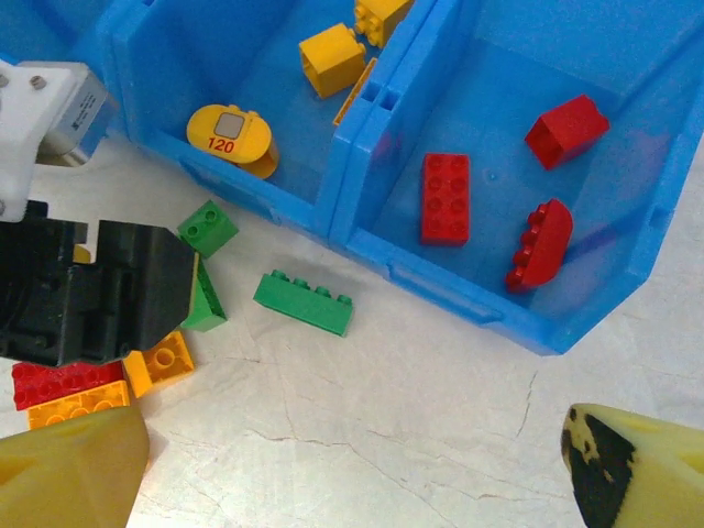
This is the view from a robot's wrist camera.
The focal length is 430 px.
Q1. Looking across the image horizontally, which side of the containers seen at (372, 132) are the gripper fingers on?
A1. left

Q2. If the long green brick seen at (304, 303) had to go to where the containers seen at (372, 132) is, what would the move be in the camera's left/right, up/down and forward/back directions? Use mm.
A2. 40 to the right, then 91 up, then 63 back

